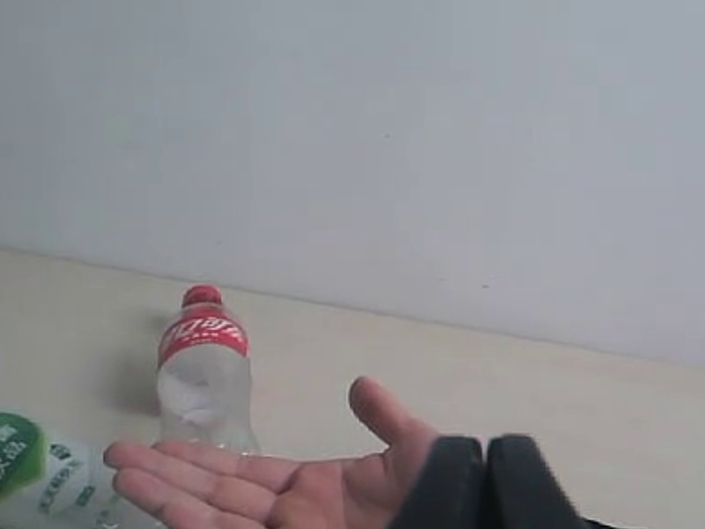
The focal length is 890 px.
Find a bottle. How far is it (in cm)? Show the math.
Location: (205, 377)
Edge pixels: (158, 375), (248, 367)
Apparent size = √((248 - 158)² + (375 - 367)²) = 90 px
True size ≈ 6.0 cm
Depth = focal length · true size / apparent size = 890 · 6.0 / 90 = 59.3 cm
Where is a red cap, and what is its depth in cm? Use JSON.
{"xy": [202, 292], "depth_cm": 72.5}
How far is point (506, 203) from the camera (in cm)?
76.0
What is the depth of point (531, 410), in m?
0.694
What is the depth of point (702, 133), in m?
0.703
